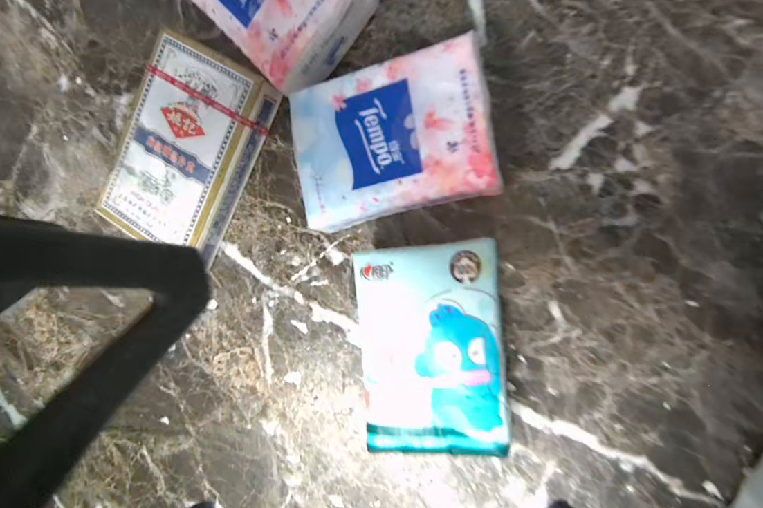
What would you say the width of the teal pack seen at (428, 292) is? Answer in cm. 5.0
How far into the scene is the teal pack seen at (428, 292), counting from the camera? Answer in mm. 166
